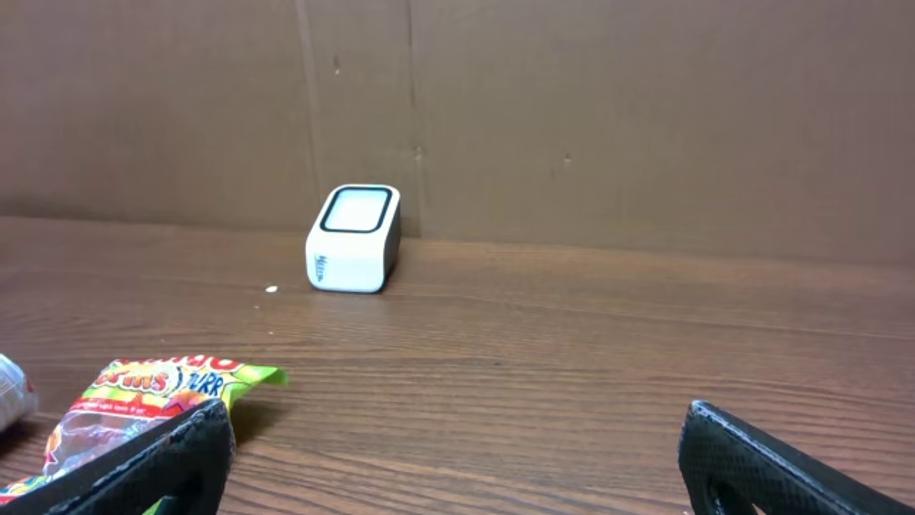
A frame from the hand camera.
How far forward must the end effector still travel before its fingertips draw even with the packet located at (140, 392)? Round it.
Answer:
Something like 0.17 meters.
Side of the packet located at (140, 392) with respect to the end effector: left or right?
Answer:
Left for the packet located at (140, 392).
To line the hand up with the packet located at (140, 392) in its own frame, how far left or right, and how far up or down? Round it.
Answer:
It's 0.21 meters left and 0.14 meters down in the gripper's frame.
